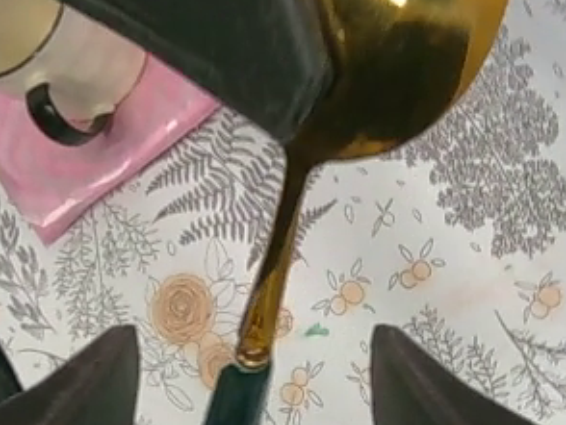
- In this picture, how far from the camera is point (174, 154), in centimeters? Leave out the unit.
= 44.2
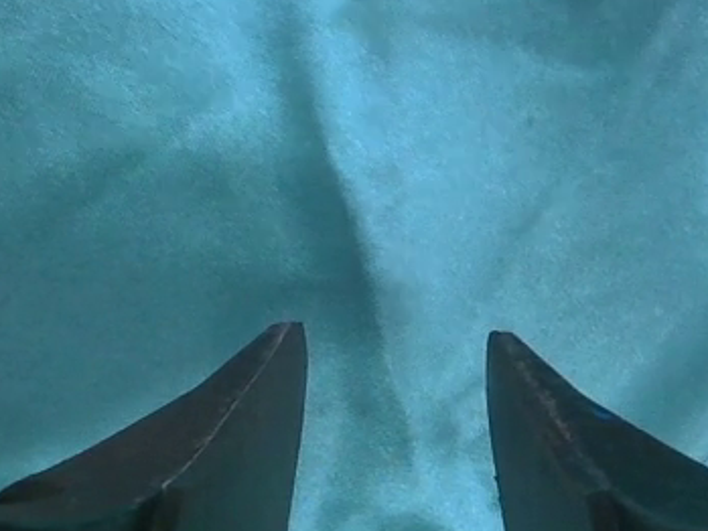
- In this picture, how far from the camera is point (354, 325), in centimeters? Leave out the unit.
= 18.0
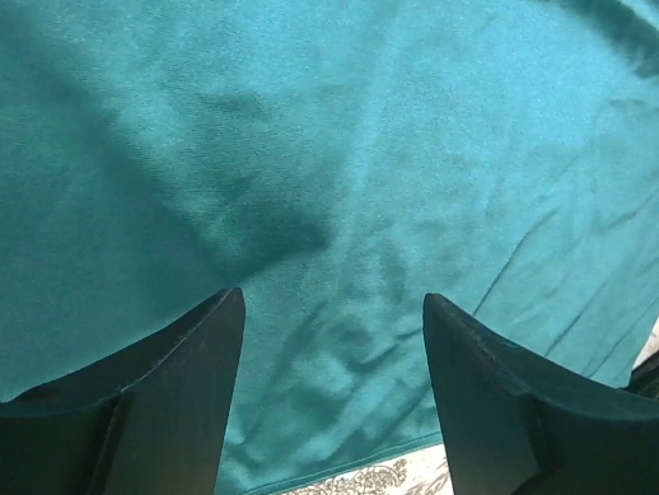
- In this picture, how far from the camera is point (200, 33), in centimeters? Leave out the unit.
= 12.7
